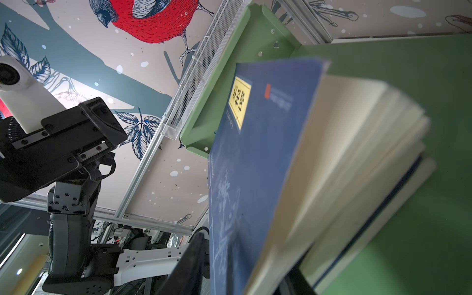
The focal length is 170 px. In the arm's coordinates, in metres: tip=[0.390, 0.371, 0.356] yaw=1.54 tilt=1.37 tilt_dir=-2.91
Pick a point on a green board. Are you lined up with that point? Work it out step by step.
Green board: pixel (417, 258)
Where the gripper would land, going straight down: (239, 241)
Offset right in the picture ~ 0.062 m
Offset up in the picture ~ -0.012 m
Picture right, in the arm's axes = (cos(yaw), sin(yaw)) = (cos(1.54), sin(1.54)) = (0.031, 1.000)
Picture up, in the arm's axes = (-sin(yaw), cos(yaw)) = (-1.000, 0.031)
Move = offset right * picture right + offset up * picture up = 0.062 * (0.031, 1.000) + (-0.012) * (-1.000, 0.031) = (0.014, 0.062) m
New position = tip + move = (0.390, 0.371) + (0.014, 0.062) = (0.404, 0.433) m
Distance to move = sqrt(0.014**2 + 0.062**2) = 0.064 m
Lined up (within 0.02 m)? 0.064 >= 0.02, so no
